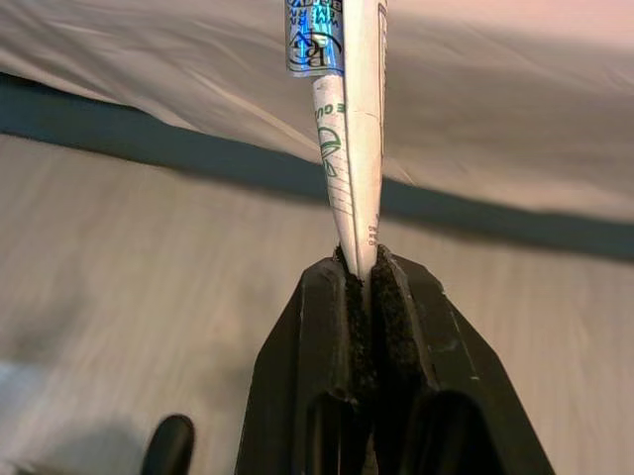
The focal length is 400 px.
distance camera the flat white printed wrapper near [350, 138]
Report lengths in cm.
9.0cm.

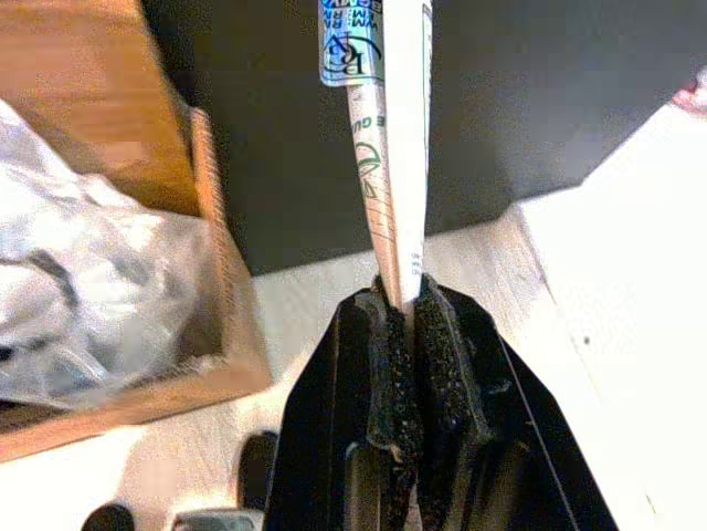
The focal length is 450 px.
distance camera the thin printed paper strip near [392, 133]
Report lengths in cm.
8.4cm.

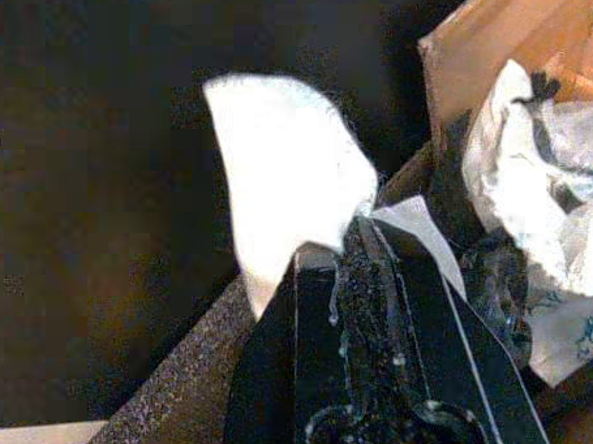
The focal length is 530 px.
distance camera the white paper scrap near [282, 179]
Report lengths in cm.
10.4cm.

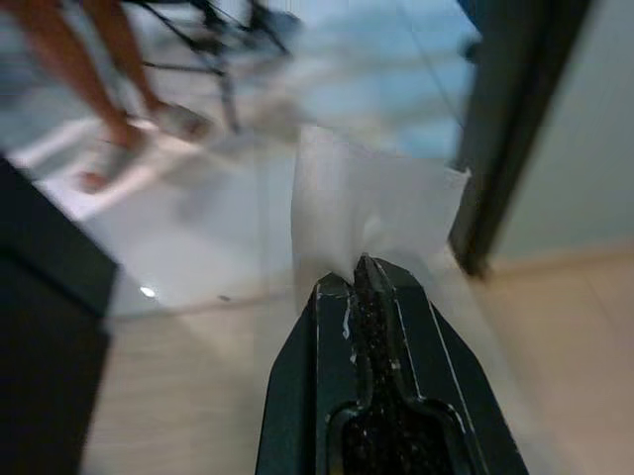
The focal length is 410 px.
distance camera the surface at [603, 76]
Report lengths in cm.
47.8cm.

